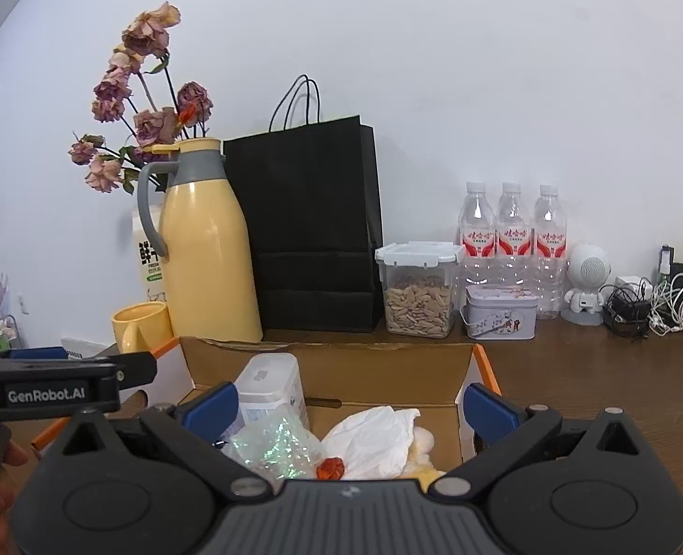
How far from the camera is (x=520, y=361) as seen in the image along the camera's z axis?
0.40 meters

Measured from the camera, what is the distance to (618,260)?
19.79 inches

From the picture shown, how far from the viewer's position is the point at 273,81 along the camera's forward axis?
60.4 cm

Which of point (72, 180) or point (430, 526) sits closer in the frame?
point (430, 526)

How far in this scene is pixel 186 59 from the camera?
63.6 centimetres

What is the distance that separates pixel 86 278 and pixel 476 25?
1223 millimetres

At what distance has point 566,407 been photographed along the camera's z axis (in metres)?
0.29

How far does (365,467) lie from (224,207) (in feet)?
1.29

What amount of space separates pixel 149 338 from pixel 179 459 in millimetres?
463

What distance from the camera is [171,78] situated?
0.66m

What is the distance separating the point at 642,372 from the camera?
31.4cm

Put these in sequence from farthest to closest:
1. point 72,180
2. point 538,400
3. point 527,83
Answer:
point 72,180 > point 527,83 > point 538,400

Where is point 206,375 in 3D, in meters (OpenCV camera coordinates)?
(-0.162, 0.114, 0.380)

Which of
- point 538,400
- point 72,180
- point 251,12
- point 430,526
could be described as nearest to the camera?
point 430,526

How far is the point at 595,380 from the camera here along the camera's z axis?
0.32 metres

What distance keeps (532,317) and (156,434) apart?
0.51 metres

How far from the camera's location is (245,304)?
49.6cm

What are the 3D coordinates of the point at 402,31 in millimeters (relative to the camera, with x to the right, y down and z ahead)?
(107, -458, 516)

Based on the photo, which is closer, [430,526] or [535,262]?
[430,526]

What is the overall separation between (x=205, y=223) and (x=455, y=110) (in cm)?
44.8

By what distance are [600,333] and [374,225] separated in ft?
1.37

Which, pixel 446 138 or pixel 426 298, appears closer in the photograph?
pixel 426 298

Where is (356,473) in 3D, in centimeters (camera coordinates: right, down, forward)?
(0.8, 11.1, 17.4)
